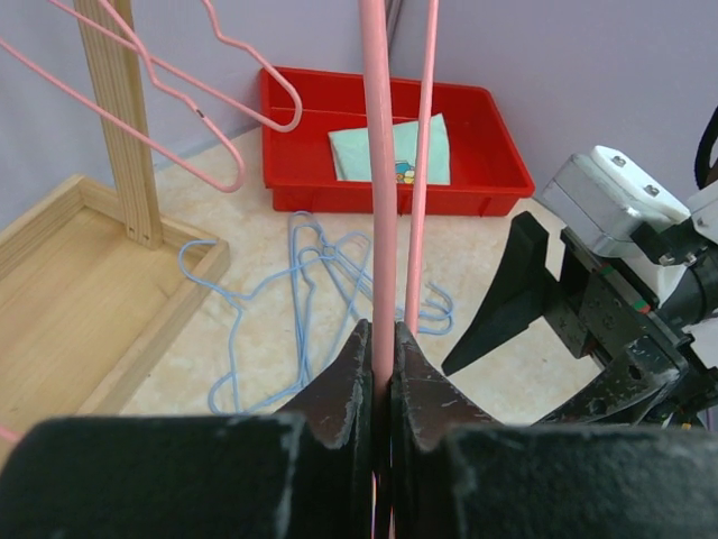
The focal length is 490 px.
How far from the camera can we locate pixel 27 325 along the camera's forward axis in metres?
0.581

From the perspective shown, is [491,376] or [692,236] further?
[491,376]

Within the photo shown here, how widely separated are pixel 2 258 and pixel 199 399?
11.44 inches

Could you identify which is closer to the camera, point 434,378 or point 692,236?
point 434,378

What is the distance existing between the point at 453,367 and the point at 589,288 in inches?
4.35

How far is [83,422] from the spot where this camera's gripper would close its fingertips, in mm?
117

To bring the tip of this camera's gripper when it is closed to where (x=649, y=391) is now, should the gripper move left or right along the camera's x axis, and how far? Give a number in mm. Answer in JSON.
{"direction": "right", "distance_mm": 120}

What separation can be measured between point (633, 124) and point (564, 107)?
12.0 cm

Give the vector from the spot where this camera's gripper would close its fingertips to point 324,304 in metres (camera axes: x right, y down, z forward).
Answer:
(-0.054, 0.030, 0.526)

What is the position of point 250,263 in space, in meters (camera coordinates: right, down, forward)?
(-0.152, -0.009, 0.695)

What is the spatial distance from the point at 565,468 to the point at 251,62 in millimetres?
887

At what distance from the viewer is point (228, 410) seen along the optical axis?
1.865 feet

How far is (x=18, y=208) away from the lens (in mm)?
681

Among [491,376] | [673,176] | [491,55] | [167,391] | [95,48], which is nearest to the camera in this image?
[95,48]

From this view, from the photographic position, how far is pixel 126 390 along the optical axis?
538 mm

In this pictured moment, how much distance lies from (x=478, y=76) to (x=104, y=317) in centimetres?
76.5

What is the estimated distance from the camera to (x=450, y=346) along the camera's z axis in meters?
0.670

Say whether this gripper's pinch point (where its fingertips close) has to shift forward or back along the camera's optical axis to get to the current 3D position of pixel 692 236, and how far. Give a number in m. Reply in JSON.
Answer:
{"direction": "forward", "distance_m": 0.035}

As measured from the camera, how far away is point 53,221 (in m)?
0.645

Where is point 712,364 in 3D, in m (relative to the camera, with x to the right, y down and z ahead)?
(0.402, 0.108, 0.525)

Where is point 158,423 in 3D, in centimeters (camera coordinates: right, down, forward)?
(-1.4, 1.1, 3.4)

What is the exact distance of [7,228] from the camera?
23.47 inches

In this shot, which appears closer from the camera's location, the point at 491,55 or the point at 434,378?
the point at 434,378

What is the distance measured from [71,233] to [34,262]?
5.9 centimetres

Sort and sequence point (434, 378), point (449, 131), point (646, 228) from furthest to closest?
1. point (449, 131)
2. point (646, 228)
3. point (434, 378)

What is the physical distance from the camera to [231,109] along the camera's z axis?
0.847 m

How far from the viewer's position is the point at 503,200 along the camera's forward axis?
79.6cm
